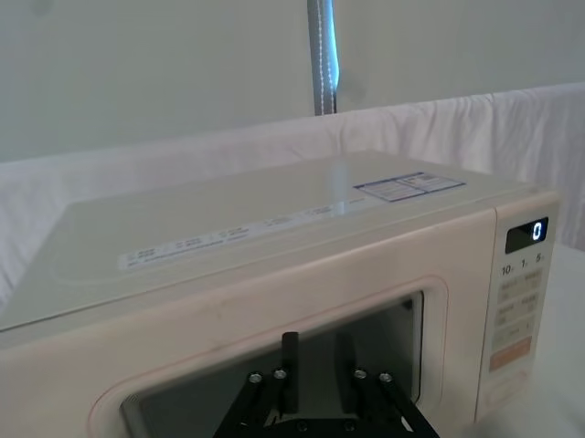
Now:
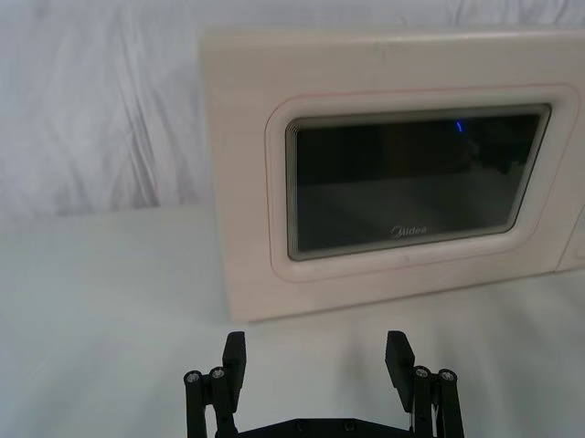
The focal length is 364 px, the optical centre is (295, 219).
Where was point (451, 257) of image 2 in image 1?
out of view
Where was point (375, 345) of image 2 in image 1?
out of view
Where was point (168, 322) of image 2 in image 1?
out of view
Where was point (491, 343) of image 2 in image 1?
out of view
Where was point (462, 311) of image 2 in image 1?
out of view
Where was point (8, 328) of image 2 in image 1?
out of view
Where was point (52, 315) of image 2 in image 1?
out of view
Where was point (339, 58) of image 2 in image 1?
[166, 329]
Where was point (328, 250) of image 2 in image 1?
out of view
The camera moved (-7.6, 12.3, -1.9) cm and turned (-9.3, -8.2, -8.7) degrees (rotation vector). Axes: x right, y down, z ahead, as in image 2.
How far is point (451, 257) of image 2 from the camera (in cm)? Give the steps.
Match in image 1: out of view, so can't triangulate
Depth by eye: about 34.6 cm
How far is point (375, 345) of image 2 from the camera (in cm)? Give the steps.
Match in image 1: out of view, so can't triangulate
Depth by eye: about 32.8 cm
